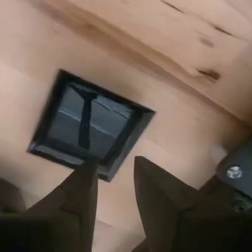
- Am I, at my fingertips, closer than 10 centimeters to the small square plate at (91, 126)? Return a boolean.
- true
